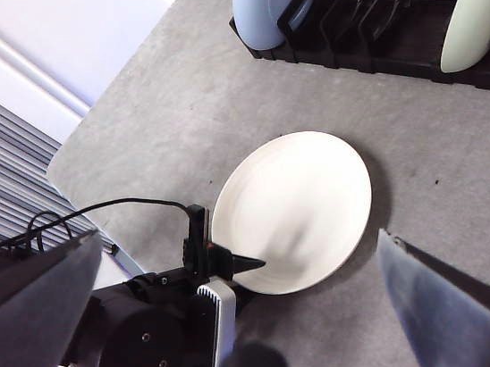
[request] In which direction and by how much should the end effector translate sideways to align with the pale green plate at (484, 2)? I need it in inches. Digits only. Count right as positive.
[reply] +7.1
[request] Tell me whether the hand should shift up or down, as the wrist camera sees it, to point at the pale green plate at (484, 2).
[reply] up
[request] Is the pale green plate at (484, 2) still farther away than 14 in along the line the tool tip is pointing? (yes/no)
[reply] no
